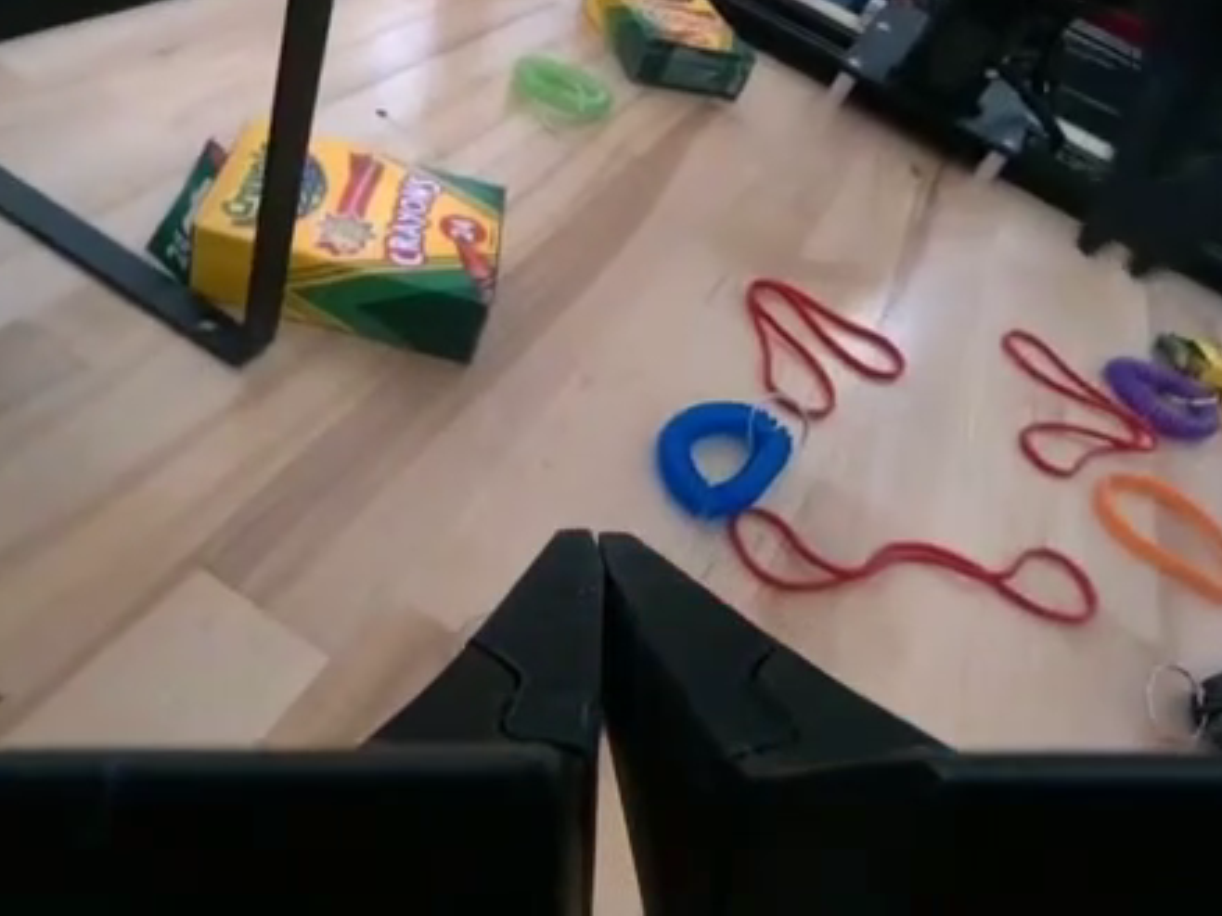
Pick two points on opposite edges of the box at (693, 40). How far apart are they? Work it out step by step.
Actual size ≈ 10.5 cm
Edges: (585, 13), (753, 55)
Apparent size = √((753 − 585)² + (55 − 13)²) = 173 px
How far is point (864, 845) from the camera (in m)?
0.040
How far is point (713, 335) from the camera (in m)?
0.363
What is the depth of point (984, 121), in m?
0.575
